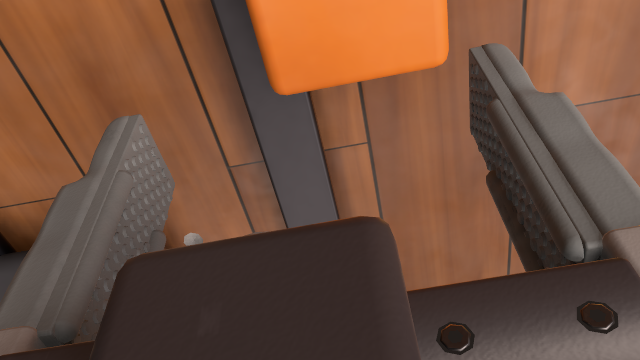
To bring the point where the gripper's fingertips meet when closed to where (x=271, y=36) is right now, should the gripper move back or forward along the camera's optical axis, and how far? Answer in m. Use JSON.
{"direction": "forward", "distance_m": 0.081}

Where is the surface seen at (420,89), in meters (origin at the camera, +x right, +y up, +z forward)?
(0.064, 0.058, 0.331)

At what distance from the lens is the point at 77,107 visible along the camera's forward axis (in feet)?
1.086

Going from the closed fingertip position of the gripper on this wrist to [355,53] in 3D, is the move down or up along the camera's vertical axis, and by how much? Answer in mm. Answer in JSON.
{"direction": "up", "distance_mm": 42}

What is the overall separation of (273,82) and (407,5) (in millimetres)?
73

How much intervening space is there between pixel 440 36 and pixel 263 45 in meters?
0.082

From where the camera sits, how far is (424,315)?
0.232 ft

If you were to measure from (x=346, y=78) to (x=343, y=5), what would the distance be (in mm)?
37

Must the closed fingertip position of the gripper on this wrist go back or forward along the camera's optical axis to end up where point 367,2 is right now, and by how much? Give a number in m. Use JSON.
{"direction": "forward", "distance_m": 0.073}

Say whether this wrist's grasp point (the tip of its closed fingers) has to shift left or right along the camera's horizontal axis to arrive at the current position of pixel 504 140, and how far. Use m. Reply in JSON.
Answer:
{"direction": "right", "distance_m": 0.043}

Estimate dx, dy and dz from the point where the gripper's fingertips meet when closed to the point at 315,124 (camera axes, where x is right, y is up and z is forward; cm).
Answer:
(0.0, 1.7, 16.7)

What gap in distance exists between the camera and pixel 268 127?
0.323m

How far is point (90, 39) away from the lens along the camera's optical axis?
30.2 cm

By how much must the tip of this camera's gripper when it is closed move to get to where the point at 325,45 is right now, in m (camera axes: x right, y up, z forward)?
(0.006, 0.045, 0.085)

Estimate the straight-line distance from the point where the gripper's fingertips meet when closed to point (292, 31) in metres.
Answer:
0.095

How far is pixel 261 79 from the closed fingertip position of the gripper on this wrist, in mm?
153

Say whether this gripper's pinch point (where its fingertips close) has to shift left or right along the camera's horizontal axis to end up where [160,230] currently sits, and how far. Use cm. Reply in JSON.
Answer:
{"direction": "left", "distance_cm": 4.2}

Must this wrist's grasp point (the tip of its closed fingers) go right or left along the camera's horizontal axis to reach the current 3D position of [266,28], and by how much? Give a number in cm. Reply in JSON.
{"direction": "left", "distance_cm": 2.1}

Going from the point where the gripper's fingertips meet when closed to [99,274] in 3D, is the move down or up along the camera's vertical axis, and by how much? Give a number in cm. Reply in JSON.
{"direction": "down", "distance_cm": 3.8}

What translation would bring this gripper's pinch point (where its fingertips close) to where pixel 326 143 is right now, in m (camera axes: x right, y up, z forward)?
(0.007, 0.007, 0.199)
